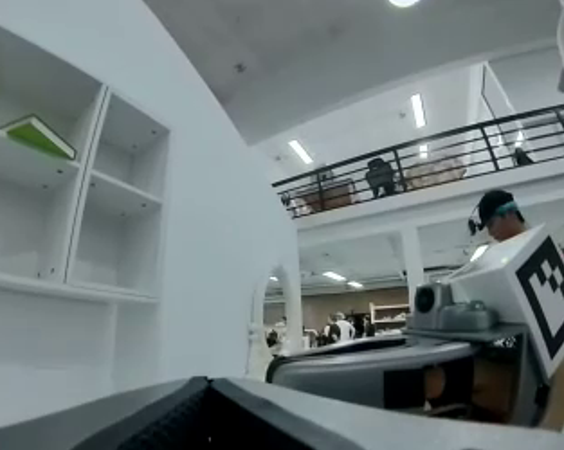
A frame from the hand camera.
Say which is nearer to the lens: the surface at <195, 141> or the book at <40, 135>.
Closer: the book at <40, 135>

What's the camera depth reading for the surface at <202, 200>?
Its depth is about 4.5 ft.

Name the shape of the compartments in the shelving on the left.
Rectangular

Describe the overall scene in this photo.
The view looks up inside a large, bright indoor space with white walls and an upper level behind a dark railing. White built-in shelves are on the left, and a person in a dark cap is on the right near some grey equipment and a white box with a black and white marker. More people can be seen in the background below the upper level.

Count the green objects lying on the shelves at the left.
One

What distance separates the surface at <137, 402> from the book at <40, 135>?
About 2.2 ft apart.

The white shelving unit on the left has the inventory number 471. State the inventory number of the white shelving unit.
The white shelving unit's inventory number is 471.

